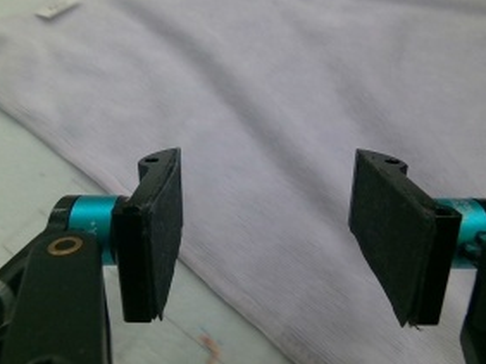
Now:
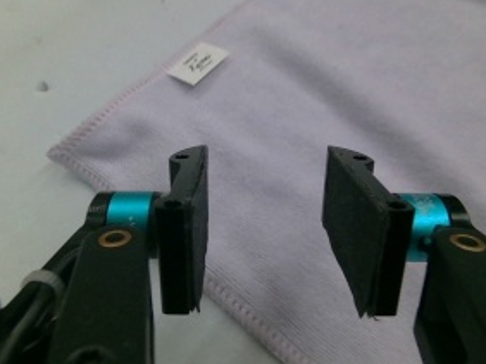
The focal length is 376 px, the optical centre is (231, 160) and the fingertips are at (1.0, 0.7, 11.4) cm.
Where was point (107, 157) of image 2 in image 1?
out of view
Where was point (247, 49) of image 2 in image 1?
[102, 1]
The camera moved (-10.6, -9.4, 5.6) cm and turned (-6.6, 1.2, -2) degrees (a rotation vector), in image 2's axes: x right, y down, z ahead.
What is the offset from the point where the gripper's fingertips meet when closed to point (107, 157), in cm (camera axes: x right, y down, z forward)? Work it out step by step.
In image 1: out of view, so can't triangulate
Depth by eye ≈ 16.0 cm
Right of the camera = (x − centre x) × depth / focal length = (107 − 231) × 16.0 / 376 = -5.3 cm
Down from the camera = (y − centre y) × depth / focal length = (157 − 160) × 16.0 / 376 = -0.1 cm
From the fingertips = (right, down, depth) − fingertips = (-5.3, -0.1, 16.0) − (1.0, 0.7, 11.4) = (-6.3, -0.8, 4.6) cm
Is that point where the fingertips would close? no
